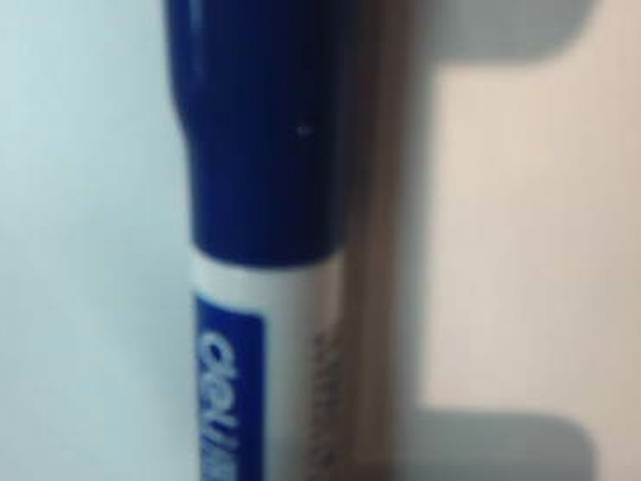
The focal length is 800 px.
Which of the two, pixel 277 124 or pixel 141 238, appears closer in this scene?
pixel 277 124

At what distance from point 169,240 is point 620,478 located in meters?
0.06

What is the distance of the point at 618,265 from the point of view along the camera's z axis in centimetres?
8.3

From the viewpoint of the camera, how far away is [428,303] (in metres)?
0.09

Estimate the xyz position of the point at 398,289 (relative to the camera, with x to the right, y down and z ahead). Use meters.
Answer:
(0.009, 0.005, 0.087)

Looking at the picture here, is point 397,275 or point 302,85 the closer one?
point 302,85

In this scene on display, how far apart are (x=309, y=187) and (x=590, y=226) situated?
31 mm

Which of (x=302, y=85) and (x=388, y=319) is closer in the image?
(x=302, y=85)

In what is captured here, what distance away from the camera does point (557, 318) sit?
3.40 inches

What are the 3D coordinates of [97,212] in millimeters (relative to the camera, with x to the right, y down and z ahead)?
(-24, -3, 87)

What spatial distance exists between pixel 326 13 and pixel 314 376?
34mm

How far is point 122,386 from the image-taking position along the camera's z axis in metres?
0.10

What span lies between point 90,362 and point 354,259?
0.04 metres

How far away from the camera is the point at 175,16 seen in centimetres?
6.7

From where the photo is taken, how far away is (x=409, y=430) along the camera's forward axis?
95 mm

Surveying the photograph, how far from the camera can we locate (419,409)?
93mm

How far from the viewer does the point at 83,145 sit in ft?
0.28

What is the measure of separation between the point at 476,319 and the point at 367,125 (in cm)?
2.5

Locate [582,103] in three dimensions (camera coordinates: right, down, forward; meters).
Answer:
(0.025, -0.013, 0.077)

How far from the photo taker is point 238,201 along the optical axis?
7.0 centimetres
